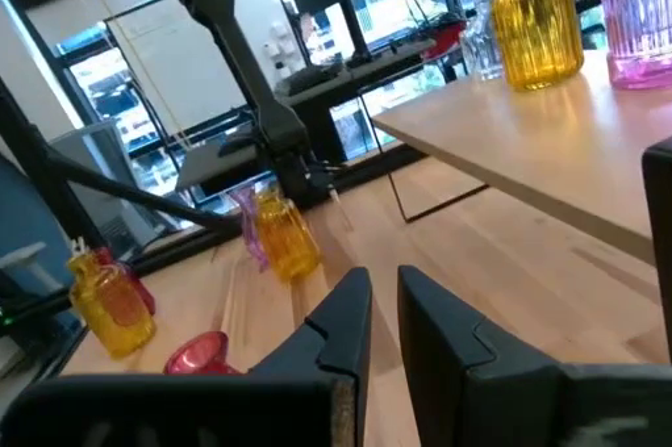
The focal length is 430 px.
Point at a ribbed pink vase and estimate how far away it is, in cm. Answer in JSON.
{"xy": [671, 28], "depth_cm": 24.1}
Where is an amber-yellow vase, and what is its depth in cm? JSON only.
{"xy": [534, 8], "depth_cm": 32.7}
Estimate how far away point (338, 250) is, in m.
0.563
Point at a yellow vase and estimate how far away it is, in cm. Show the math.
Pixel: (107, 301)
Edge pixels: (75, 256), (140, 347)
Size in pixels = sqrt((140 - 75)^2 + (347 - 256)^2) = 112 px
Actual size ≈ 13.4 cm
Distance = focal length * actual size / size in pixels = 430 * 13.4 / 112 = 51.4 cm
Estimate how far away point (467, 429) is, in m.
0.060
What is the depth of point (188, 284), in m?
0.648
